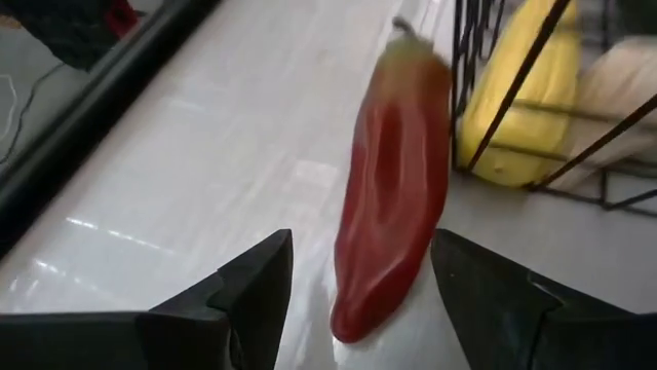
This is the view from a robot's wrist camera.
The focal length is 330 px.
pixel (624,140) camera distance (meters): 0.12
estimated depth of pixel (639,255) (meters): 0.13
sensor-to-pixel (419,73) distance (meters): 0.13
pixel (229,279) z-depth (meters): 0.07
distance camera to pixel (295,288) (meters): 0.13
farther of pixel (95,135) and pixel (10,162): pixel (95,135)
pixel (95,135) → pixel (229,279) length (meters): 0.17
